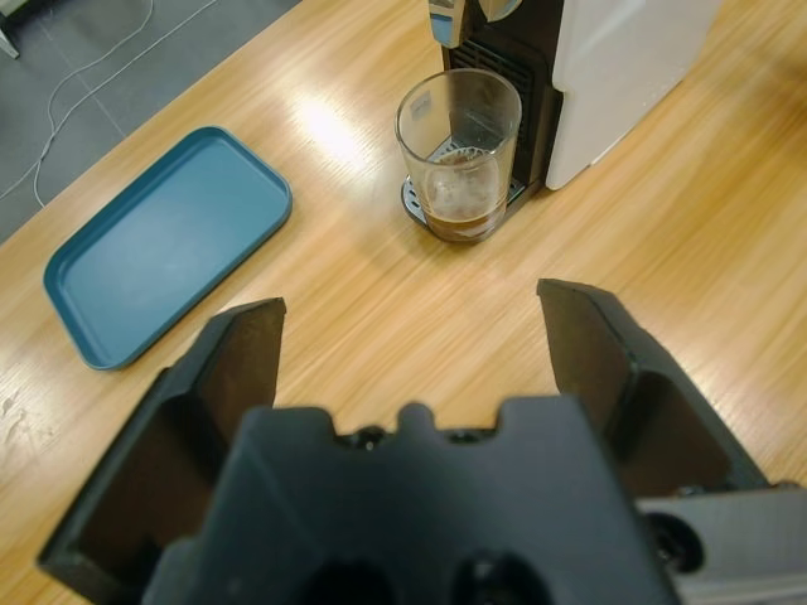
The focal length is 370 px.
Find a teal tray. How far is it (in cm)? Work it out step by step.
Position in the image: (156, 259)
Endpoints: (68, 330), (257, 158)
Size in pixels = sqrt((257 - 68)^2 + (330 - 158)^2) = 256 px
True size: about 24.2 cm
Depth = focal length * true size / size in pixels = 370 * 24.2 / 256 = 35.0 cm
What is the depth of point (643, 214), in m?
0.288
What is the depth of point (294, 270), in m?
0.330
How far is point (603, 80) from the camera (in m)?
0.228
